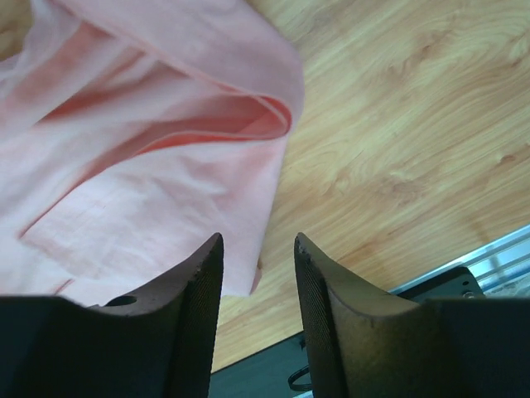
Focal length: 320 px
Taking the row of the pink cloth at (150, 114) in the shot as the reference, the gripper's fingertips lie below it.
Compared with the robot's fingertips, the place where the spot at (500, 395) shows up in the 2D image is lower.
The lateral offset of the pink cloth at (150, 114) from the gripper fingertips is 7 cm to the left.
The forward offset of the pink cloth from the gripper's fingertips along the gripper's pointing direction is 10 cm.
